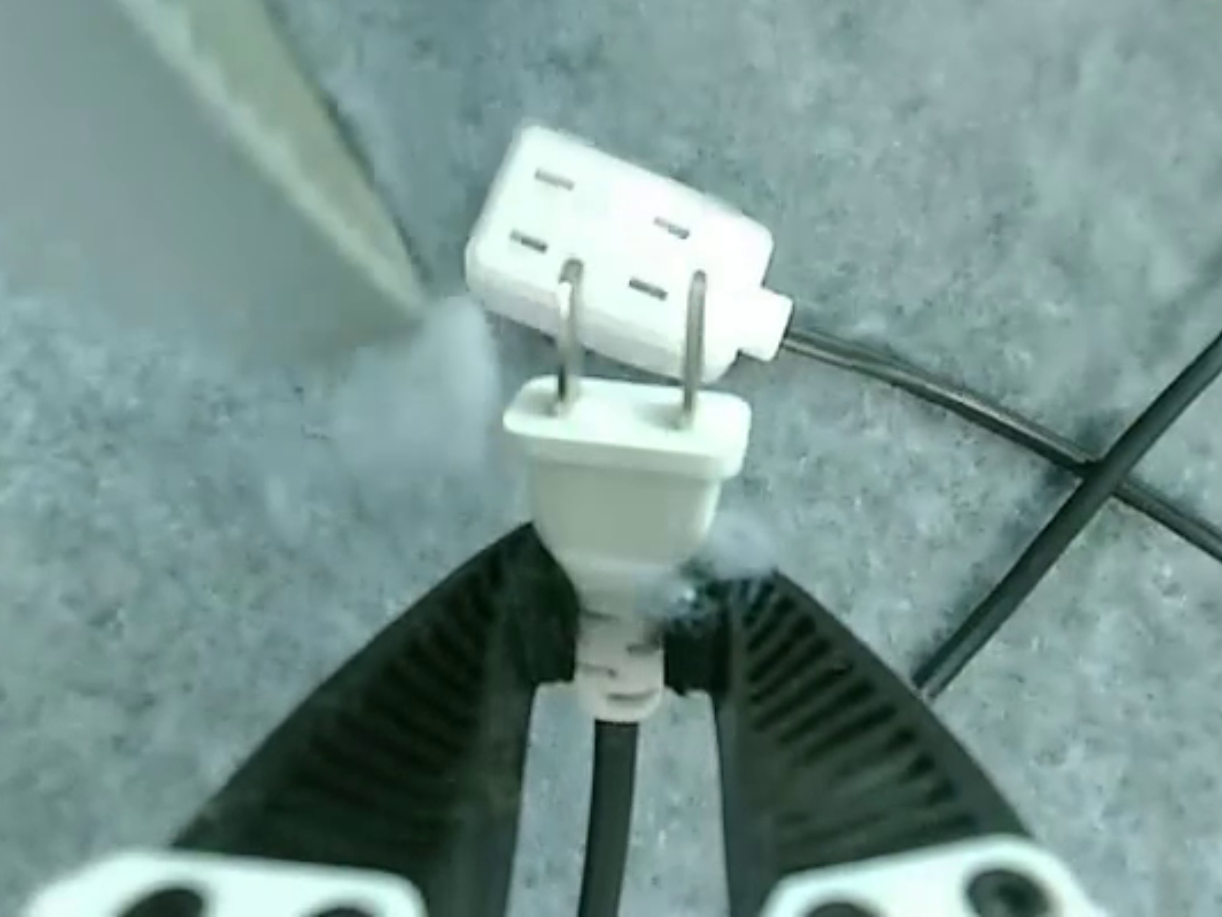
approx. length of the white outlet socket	0.06 metres.
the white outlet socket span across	0.03 metres.
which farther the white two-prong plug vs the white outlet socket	The white outlet socket.
